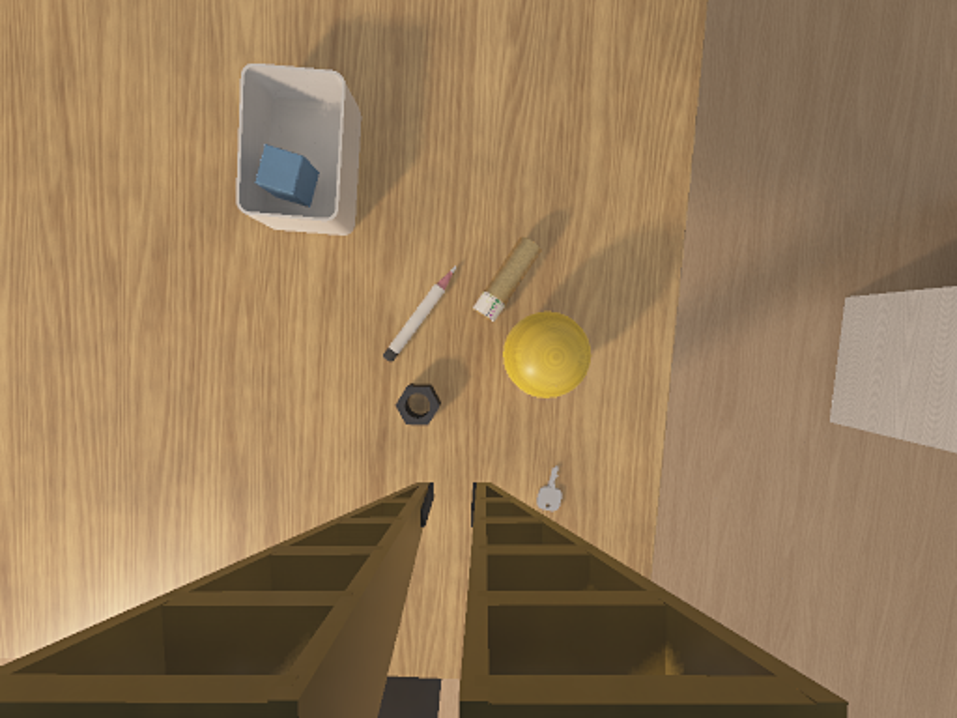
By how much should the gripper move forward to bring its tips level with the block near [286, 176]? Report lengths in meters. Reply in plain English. Ignoring sideways offset, the block near [286, 176] is ahead of the fingertips along the tool axis by 0.165 m.
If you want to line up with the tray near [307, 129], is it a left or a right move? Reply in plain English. The side of the gripper that the tray near [307, 129] is on is the left.
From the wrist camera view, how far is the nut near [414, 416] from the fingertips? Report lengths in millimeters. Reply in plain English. From the end effector fingertips to the nut near [414, 416] it is 197 mm.
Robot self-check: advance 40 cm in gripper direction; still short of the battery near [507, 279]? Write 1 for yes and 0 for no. 0
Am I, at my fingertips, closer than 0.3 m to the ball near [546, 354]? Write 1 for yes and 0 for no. 1
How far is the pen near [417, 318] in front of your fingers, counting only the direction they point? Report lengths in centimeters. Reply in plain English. Along the tool axis, the pen near [417, 318] sits beyond the tool tip by 19.1 cm.
